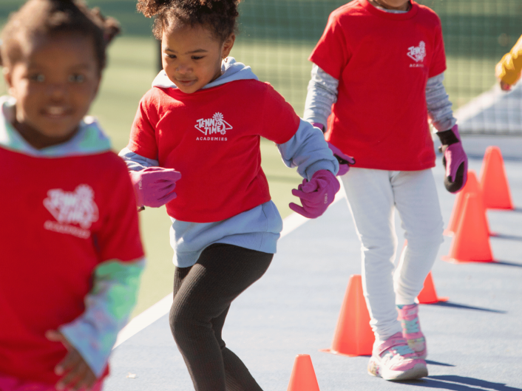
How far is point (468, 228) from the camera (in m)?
10.431
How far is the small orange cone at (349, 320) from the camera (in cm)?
814.0
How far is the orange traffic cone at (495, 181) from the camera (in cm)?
1233.1
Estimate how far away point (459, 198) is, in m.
11.366
